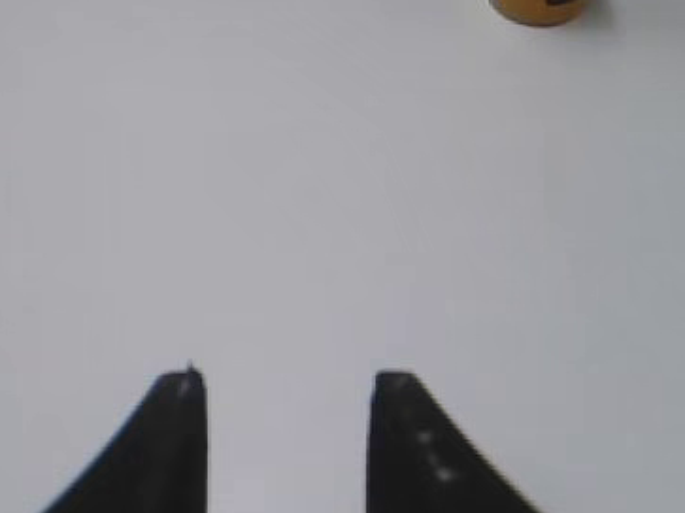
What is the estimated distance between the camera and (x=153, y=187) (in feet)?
1.311

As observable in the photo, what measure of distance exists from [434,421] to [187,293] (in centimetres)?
27.3

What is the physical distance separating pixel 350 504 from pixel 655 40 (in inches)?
10.77

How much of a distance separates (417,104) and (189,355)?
0.535ft

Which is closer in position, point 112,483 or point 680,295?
point 112,483

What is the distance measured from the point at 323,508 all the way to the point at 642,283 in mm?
153

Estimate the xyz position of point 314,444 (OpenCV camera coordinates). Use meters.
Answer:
(-0.010, 0.066, 0.331)

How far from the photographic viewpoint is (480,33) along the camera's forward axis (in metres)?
0.459

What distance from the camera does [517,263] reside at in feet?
1.238

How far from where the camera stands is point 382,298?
367 mm

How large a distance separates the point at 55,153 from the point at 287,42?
0.419 ft

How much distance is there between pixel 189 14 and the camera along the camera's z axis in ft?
1.539

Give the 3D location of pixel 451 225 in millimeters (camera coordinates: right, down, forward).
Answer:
(45, -13, 389)

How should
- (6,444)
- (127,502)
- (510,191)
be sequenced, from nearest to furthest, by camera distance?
(127,502)
(6,444)
(510,191)

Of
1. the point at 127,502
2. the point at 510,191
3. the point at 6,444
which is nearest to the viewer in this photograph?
the point at 127,502

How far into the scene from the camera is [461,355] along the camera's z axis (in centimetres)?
35.3

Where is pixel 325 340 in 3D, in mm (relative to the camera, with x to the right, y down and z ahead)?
(-7, 32, 356)

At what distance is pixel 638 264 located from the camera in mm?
378

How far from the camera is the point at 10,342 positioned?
35.4 centimetres

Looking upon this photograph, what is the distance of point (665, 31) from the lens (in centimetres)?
45.9

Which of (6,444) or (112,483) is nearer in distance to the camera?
(112,483)

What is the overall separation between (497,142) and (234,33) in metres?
0.145

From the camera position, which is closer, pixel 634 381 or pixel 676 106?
pixel 634 381
